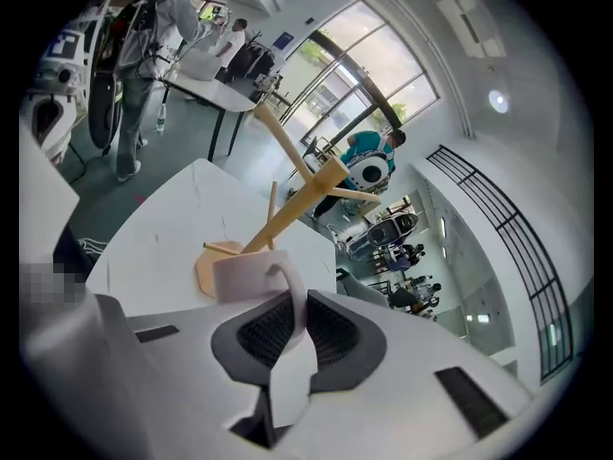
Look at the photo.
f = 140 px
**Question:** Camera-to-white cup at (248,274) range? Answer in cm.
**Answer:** 11.3 cm

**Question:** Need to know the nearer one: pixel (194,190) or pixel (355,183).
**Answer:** pixel (194,190)

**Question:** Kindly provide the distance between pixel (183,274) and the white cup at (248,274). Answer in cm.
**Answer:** 25.8 cm

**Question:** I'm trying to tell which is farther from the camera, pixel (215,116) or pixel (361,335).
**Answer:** pixel (215,116)

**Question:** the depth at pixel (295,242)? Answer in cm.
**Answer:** 52.3 cm

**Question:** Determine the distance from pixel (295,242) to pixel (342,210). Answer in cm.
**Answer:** 297.4 cm

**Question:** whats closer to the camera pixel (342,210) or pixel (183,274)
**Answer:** pixel (183,274)

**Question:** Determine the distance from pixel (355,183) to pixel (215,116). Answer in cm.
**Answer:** 245.6 cm

